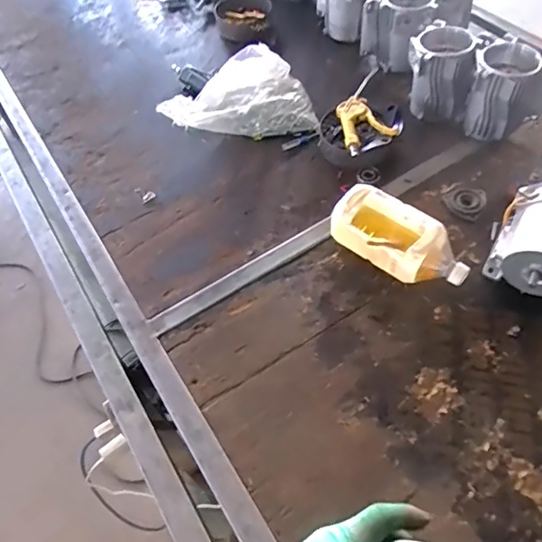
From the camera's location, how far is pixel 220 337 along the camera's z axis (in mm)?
708

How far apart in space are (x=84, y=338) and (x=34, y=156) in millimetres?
430

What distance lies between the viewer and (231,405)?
0.649 m

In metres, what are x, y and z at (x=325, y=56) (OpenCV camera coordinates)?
(0.120, -0.473, 1.072)

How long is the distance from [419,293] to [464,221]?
166 mm

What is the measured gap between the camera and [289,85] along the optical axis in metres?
0.975

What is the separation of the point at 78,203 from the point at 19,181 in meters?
0.158

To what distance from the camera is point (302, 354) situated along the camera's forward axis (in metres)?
0.683

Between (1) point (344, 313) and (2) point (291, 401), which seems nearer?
(2) point (291, 401)

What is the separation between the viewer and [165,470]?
1.946ft

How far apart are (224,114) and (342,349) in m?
0.495

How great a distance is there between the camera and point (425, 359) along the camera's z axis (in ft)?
2.178

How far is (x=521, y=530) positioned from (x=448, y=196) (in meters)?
0.494

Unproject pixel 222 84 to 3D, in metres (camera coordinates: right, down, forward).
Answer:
(-0.089, -0.342, 0.892)

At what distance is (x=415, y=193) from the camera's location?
82.2 cm

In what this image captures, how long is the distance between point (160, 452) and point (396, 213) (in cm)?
47.9

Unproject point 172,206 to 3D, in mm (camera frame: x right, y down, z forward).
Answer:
(-171, -112, 846)

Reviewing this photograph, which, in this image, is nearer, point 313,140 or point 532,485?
point 532,485

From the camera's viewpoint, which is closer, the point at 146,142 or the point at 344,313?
the point at 344,313

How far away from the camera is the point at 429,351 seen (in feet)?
2.193

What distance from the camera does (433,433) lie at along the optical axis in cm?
61.0

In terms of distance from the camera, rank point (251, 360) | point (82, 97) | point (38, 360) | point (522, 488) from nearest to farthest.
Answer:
point (522, 488) → point (251, 360) → point (82, 97) → point (38, 360)

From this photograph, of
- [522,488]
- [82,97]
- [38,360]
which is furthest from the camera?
[38,360]
